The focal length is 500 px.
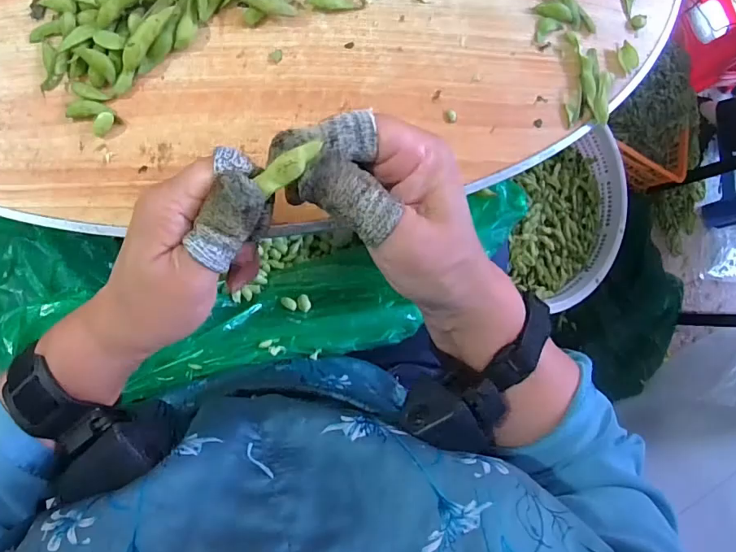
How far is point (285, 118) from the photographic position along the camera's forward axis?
0.283m

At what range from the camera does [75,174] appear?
0.844ft

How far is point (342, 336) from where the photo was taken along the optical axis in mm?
434

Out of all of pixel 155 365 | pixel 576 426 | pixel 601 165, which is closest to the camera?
pixel 576 426

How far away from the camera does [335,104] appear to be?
0.290m

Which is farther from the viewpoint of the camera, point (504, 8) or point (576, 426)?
point (504, 8)

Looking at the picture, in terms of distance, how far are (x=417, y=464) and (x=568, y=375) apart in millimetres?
127

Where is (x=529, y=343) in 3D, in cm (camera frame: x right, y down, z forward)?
(9.1, 3.9, 26.6)

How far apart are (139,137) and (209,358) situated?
0.204 meters

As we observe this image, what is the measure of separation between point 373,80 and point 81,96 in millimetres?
183

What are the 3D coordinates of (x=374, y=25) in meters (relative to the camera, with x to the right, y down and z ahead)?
(0.011, -0.157, 0.295)

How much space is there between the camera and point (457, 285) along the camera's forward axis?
0.231m

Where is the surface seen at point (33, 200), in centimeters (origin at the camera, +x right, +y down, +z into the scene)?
(-20.0, -4.1, 25.1)

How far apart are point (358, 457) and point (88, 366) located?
133mm

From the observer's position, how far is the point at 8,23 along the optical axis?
24.2cm

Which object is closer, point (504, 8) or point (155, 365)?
point (504, 8)

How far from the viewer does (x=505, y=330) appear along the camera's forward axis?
0.258 metres

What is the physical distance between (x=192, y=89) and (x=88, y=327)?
15.5cm

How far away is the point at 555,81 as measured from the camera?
1.063 ft

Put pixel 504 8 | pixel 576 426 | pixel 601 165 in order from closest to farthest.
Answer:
pixel 576 426 → pixel 504 8 → pixel 601 165

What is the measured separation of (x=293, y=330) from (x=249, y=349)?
4.3 centimetres

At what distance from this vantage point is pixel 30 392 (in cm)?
20.1
